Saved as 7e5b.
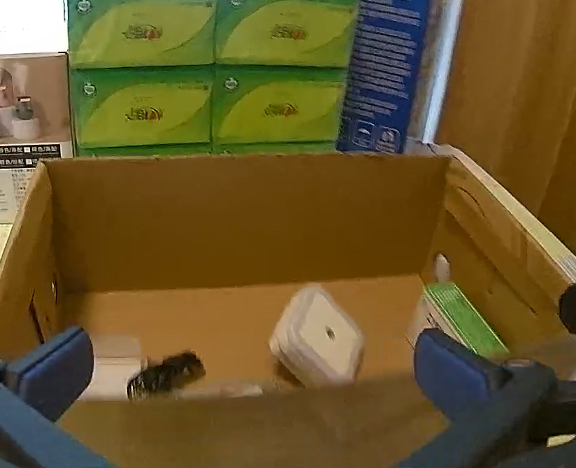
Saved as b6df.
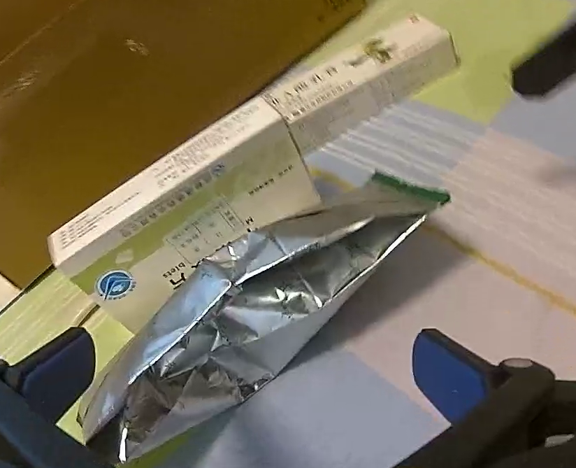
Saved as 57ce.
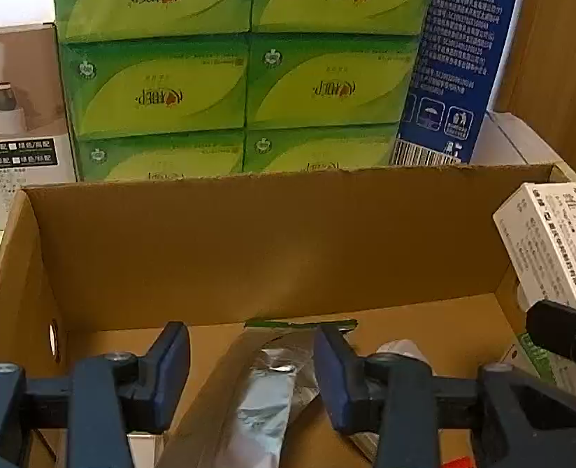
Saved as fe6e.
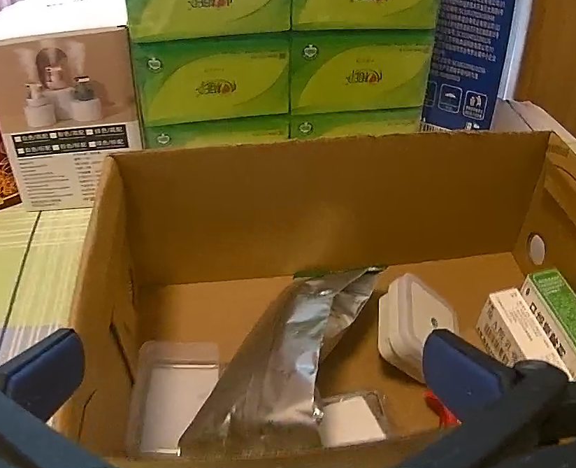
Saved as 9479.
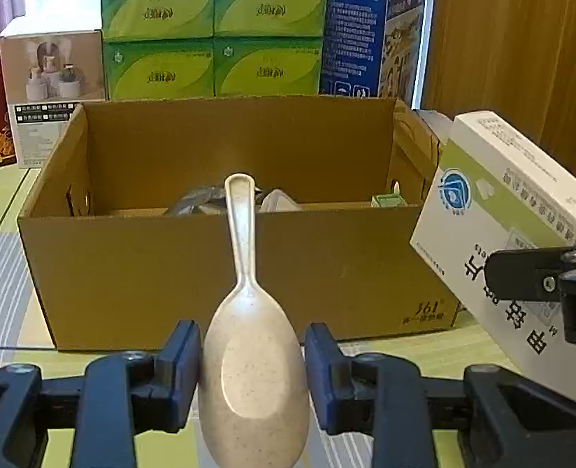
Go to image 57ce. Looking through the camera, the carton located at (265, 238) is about 30.5 cm away.
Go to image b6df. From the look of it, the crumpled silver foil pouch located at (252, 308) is 19.5 cm from the camera.
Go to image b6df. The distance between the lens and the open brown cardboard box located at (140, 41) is 28.0 cm.
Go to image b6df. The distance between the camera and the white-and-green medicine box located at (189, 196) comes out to 22.3 cm.
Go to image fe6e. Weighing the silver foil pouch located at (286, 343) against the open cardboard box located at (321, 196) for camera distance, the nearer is the silver foil pouch.
